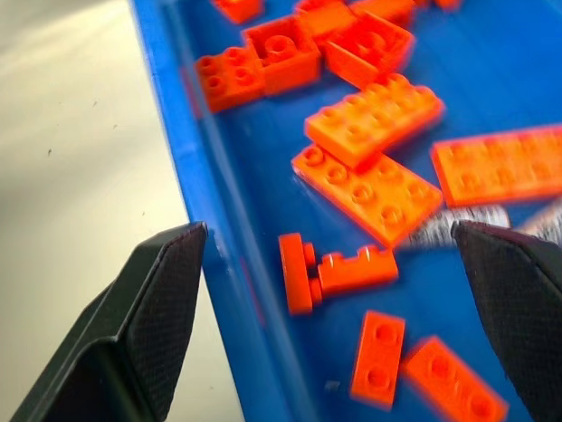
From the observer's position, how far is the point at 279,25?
0.626ft

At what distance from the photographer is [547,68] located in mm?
190

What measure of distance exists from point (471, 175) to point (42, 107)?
246 mm

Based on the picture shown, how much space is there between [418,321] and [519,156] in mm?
85

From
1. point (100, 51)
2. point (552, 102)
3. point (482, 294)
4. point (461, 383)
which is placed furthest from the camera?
point (100, 51)

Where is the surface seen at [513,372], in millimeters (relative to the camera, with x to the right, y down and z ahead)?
(50, 35, 76)

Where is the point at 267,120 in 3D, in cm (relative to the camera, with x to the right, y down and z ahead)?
(-0.7, -4.7, 18.6)

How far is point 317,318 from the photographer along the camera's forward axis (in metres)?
0.139

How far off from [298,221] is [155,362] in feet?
0.335

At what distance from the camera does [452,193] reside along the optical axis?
0.495 ft

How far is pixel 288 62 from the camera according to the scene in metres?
0.180

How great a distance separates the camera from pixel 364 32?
0.193 m

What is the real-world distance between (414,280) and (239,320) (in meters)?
0.080

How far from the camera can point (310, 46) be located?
0.598 ft

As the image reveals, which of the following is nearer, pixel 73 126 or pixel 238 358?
pixel 238 358

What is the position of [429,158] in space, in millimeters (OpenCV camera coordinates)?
(71, -25, 172)

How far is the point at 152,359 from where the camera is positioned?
0.064m

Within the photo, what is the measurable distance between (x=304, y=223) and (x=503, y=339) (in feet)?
0.301

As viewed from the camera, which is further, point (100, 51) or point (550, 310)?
point (100, 51)

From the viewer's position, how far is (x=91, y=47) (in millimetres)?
240

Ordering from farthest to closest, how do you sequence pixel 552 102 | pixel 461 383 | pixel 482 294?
pixel 552 102
pixel 461 383
pixel 482 294

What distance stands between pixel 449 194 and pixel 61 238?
0.185 meters

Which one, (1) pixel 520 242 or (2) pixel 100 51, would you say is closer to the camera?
(1) pixel 520 242
